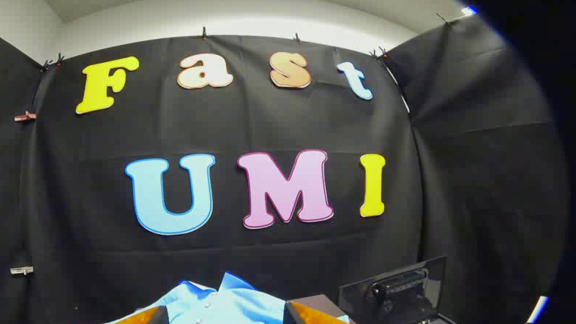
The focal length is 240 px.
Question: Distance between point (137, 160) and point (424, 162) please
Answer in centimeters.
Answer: Around 130.0 cm

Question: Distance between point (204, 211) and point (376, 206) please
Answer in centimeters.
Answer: Around 72.5 cm

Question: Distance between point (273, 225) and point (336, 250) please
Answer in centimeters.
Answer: Around 29.7 cm

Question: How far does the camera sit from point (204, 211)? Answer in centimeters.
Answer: Around 75.2 cm

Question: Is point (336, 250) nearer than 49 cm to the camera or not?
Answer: No

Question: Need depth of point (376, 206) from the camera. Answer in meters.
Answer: Around 1.004 m

